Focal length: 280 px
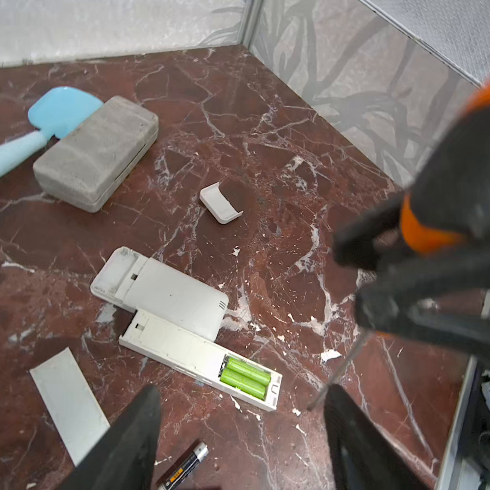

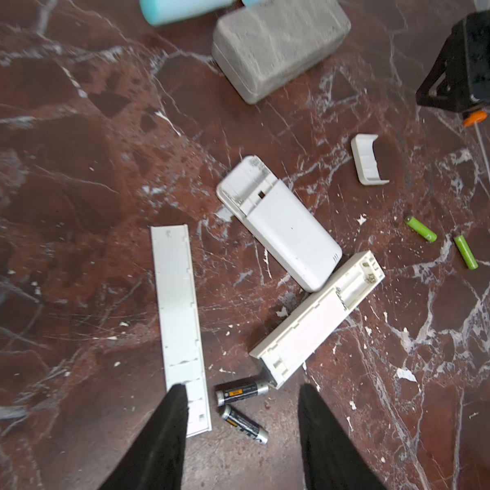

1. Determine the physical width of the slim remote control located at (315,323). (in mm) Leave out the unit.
34
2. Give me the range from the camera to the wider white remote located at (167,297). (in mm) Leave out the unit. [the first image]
275
